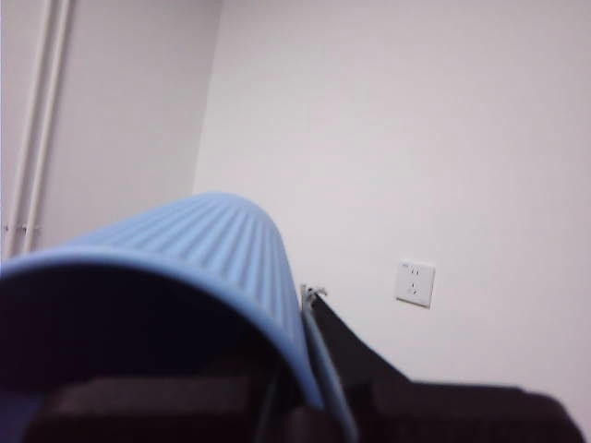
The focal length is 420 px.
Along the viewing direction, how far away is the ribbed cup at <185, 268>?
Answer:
About 8.0 cm.
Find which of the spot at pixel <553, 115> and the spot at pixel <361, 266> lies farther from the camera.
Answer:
The spot at pixel <361, 266>.
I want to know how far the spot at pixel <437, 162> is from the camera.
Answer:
About 93.6 cm.
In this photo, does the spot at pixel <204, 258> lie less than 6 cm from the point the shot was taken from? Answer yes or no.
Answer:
No.
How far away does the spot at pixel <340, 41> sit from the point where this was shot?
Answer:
About 112.3 cm.
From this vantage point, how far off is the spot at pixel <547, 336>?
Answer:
About 75.8 cm.
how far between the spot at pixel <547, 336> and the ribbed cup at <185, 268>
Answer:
About 84.7 cm.
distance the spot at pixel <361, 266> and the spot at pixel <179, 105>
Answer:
About 75.7 cm.
